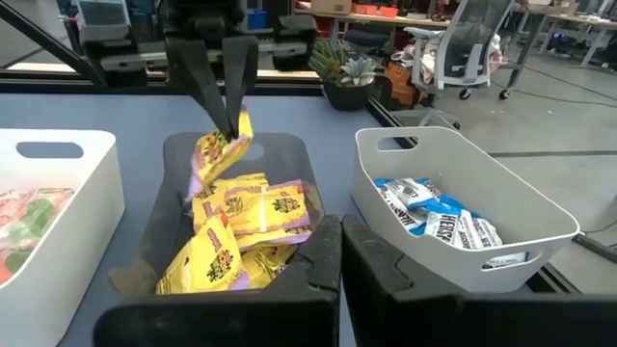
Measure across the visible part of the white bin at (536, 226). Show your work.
Actual span ≈ 21.0 cm
Edges: (355, 138), (537, 270)
Span in the image = sqrt((537 - 355)^2 + (270 - 138)^2) = 225 px
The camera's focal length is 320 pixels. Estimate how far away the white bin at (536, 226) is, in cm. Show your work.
Depth = focal length * actual span / span in the image = 320 * 21.0 / 225 = 29.9 cm
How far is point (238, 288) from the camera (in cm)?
20.6
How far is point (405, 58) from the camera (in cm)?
221.5
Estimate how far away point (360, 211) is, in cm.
36.3
